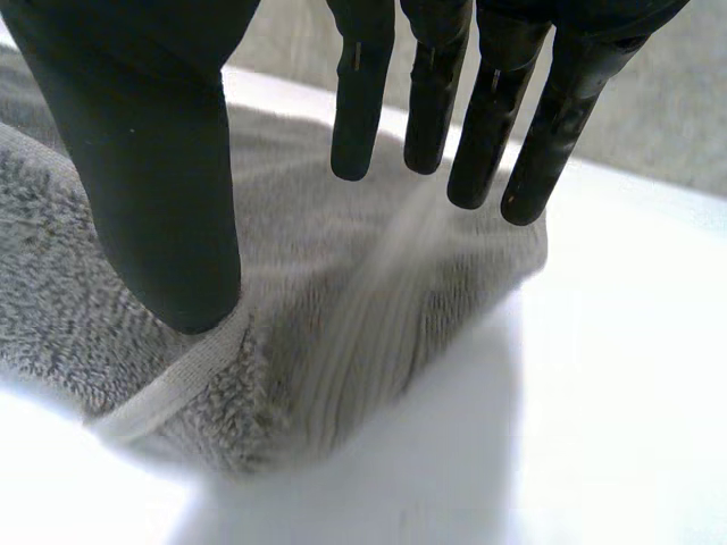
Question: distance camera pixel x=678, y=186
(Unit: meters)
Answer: 0.554 meters

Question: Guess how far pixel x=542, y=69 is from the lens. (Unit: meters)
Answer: 0.538 meters

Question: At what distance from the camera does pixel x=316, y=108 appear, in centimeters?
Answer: 56.2 centimeters

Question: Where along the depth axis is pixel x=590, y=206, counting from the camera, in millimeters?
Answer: 461 millimeters

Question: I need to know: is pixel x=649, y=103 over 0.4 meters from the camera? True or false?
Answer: true

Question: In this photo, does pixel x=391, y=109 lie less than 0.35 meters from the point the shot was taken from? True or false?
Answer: false

